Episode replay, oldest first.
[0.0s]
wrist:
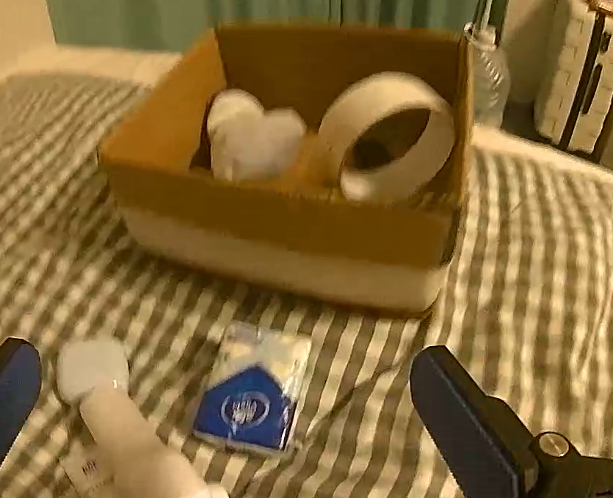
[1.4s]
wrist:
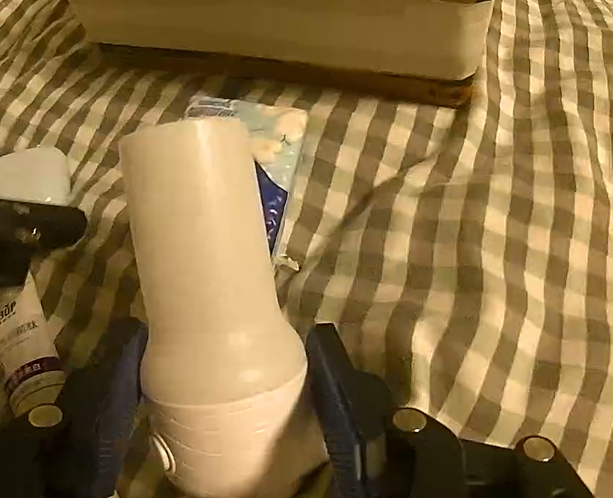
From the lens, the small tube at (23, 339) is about 14.1 centimeters away.
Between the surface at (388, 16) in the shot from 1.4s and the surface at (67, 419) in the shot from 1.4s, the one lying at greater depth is the surface at (388, 16) in the shot from 1.4s.
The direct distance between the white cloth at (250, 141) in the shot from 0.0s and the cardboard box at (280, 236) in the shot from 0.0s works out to 11.6 centimeters.
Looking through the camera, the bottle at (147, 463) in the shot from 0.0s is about 20.0 centimeters away.
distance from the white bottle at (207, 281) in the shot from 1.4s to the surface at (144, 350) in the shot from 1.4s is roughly 2.6 centimeters
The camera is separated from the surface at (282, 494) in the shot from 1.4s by 10.7 centimeters.
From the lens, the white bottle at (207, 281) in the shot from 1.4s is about 9.6 centimeters away.
